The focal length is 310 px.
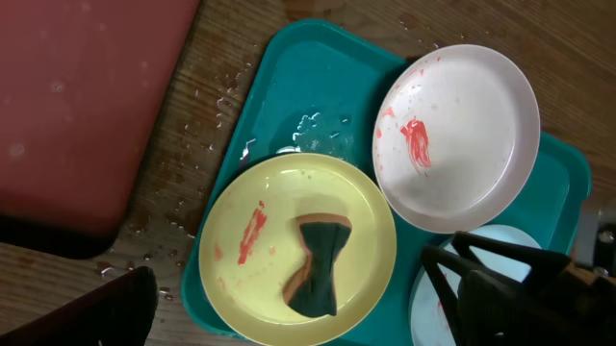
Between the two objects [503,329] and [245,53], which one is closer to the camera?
[503,329]

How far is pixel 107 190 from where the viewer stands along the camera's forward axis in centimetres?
26.3

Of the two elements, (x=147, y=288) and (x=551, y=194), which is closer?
(x=147, y=288)

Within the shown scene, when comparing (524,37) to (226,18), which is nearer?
(226,18)

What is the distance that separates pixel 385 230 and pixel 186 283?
0.195m

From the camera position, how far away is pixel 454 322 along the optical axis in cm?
22.0

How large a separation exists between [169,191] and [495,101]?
0.331 meters

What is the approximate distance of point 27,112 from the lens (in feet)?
0.803

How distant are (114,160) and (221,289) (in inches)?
5.88

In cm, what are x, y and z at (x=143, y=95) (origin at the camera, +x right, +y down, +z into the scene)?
(-13.9, -6.6, 26.3)

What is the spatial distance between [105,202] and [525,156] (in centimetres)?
41.0

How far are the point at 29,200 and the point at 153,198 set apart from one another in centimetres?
9.2

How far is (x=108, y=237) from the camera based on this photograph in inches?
10.61

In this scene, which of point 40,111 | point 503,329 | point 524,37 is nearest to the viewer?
point 503,329

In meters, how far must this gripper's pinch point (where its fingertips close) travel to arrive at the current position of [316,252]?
0.195

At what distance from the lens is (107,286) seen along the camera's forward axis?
77mm

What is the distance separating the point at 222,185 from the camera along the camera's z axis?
281mm

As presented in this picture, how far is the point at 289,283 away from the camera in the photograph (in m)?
0.310

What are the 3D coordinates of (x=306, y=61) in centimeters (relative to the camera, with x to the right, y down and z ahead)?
(-0.2, -10.5, 29.3)

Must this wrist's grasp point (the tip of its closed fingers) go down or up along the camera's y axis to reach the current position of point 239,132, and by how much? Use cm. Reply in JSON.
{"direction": "up", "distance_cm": 7.1}

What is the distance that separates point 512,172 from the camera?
1.099 feet

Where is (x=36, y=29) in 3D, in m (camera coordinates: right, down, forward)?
(-0.212, -0.113, 0.241)

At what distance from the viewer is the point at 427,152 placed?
12.72 inches

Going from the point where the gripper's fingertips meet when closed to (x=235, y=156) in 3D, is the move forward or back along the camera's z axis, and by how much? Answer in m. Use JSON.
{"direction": "forward", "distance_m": 0.187}

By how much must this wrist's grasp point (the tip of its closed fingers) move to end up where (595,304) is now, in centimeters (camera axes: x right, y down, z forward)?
(16.3, 4.0, 8.0)

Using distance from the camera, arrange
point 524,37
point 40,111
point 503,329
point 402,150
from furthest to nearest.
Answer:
point 524,37 > point 402,150 > point 40,111 > point 503,329

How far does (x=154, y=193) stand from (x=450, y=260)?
0.251 meters
